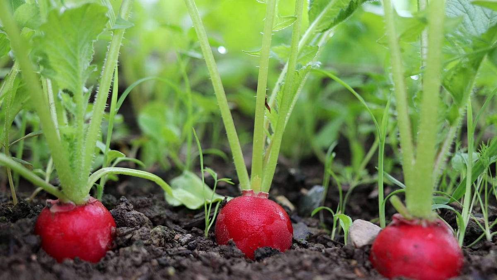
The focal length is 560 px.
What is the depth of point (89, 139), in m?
0.193
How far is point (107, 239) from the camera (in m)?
0.191
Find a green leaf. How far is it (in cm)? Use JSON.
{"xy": [70, 44], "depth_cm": 18.5}
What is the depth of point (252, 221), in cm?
20.2
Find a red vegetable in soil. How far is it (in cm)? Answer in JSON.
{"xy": [417, 250], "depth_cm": 17.2}
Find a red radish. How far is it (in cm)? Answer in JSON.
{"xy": [75, 230], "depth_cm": 18.3}
